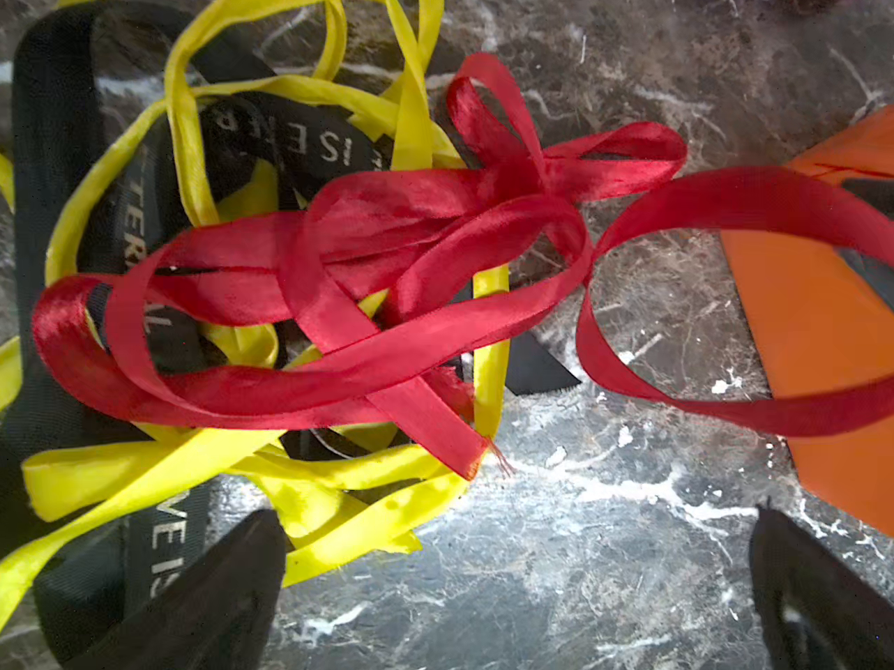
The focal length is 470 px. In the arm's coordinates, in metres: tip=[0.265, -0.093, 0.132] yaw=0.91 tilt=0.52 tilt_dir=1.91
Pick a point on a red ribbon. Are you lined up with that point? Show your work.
Red ribbon: at (357, 260)
Spot straight below the gripper: (440, 388)
Offset right in the picture ≈ -0.031 m
Offset up in the picture ≈ 0.052 m
Picture right, in the arm's axes = (cos(yaw), sin(yaw)) = (cos(0.91), sin(0.91)) = (0.614, 0.790)
Picture up, in the arm's axes = (-sin(yaw), cos(yaw)) = (-0.790, 0.614)
Move = offset right × picture right + offset up × picture up = -0.031 × (0.614, 0.790) + 0.052 × (-0.790, 0.614) = (-0.060, 0.007) m
New position = tip + move = (0.265, -0.093) + (-0.060, 0.007) = (0.205, -0.086) m
Length of the move = √((-0.060)² + 0.007²) = 0.060 m
Lined up (within 0.02 m)? 0.060 ≥ 0.02, so no
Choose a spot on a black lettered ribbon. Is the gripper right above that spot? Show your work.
Black lettered ribbon: at (57, 93)
Spot straight below the gripper: (440, 388)
Offset right in the picture ≈ -0.125 m
Offset up in the picture ≈ 0.104 m
Picture right, in the arm's axes = (cos(yaw), sin(yaw)) = (cos(0.91), sin(0.91)) = (0.614, 0.790)
Picture up, in the arm's axes = (-sin(yaw), cos(yaw)) = (-0.790, 0.614)
Move = offset right × picture right + offset up × picture up = -0.125 × (0.614, 0.790) + 0.104 × (-0.790, 0.614) = (-0.159, -0.035) m
New position = tip + move = (0.265, -0.093) + (-0.159, -0.035) = (0.106, -0.128) m
Length of the move = √((-0.159)² + (-0.035)²) = 0.163 m
Lined up (within 0.02 m)? 0.163 ≥ 0.02, so no
